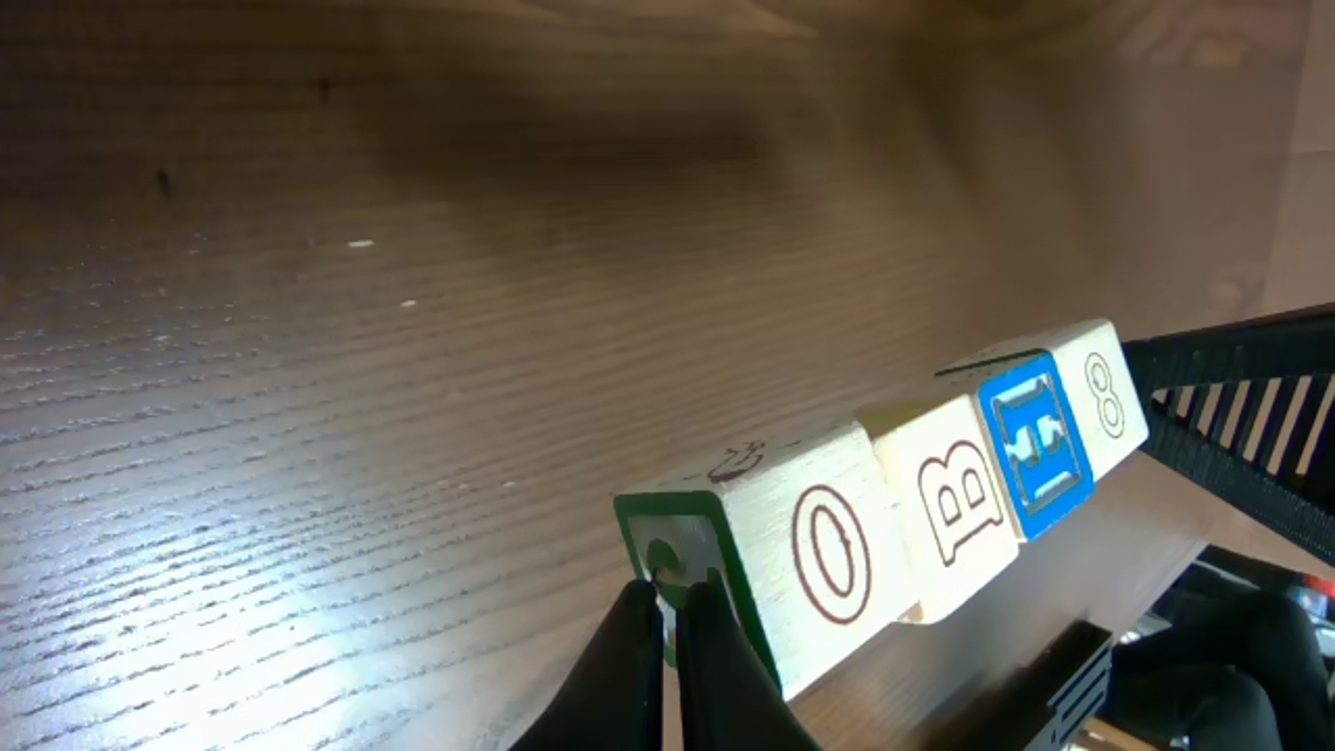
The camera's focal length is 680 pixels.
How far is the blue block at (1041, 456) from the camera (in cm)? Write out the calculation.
Physical span ≈ 2.9 cm
Opposite edges: (1013, 370), (1062, 516)
Apparent span = sqrt((1062 - 1013)^2 + (516 - 370)^2) = 154 px
Depth = focal length * physical span / apparent span = 680 * 2.9 / 154 = 12.8 cm
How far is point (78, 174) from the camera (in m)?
0.128
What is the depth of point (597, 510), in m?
0.217
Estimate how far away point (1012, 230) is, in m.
0.348
